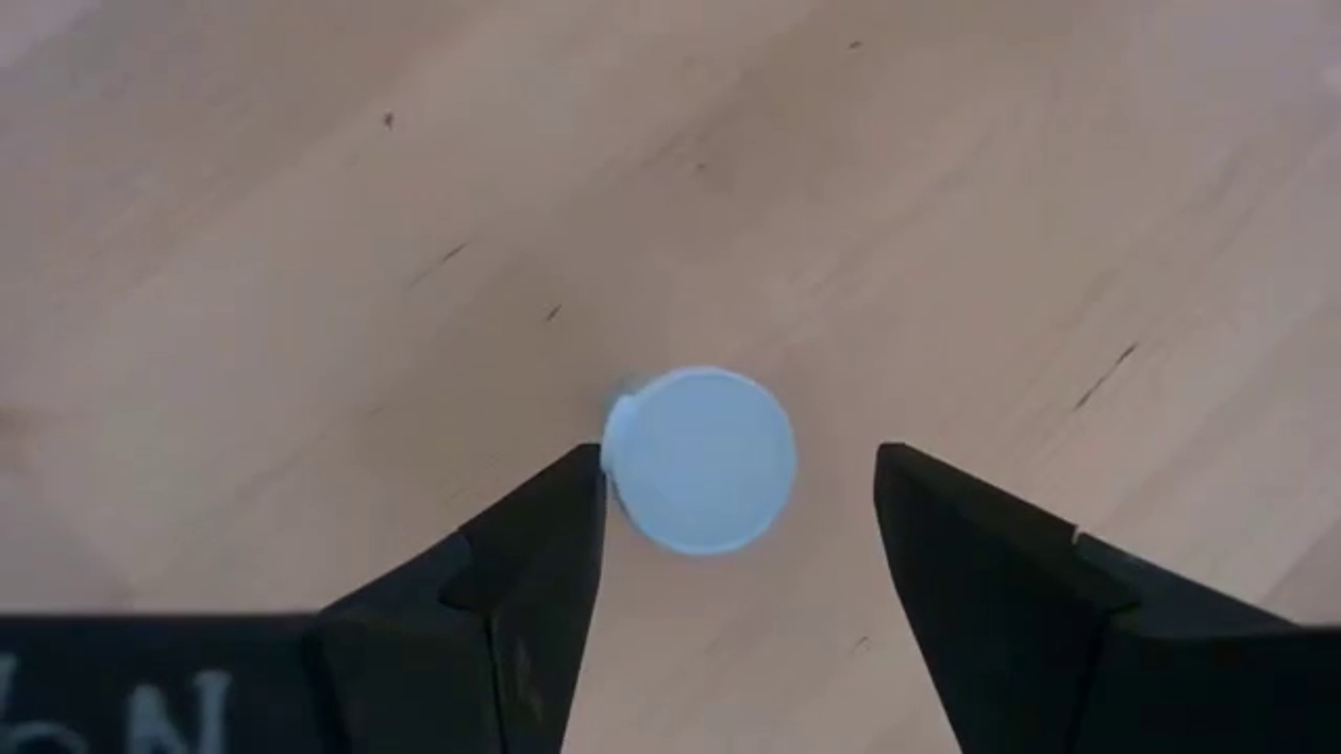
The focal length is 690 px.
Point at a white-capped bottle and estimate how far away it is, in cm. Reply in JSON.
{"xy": [702, 459], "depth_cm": 9.6}
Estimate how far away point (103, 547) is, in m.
0.14
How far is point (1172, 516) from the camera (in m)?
0.18
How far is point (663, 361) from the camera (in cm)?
15.7
